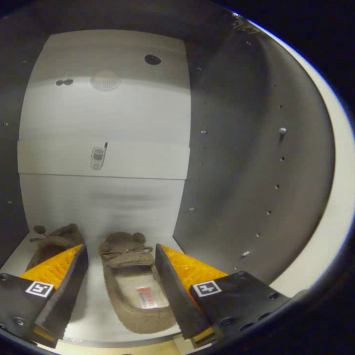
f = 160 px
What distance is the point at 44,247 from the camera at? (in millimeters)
about 141 mm

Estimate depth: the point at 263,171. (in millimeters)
about 166 mm

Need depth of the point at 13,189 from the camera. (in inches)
about 7.0 in

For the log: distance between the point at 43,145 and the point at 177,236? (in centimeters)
about 35.1 cm

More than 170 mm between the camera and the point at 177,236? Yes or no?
yes

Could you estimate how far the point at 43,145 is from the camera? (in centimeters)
about 21.0 cm

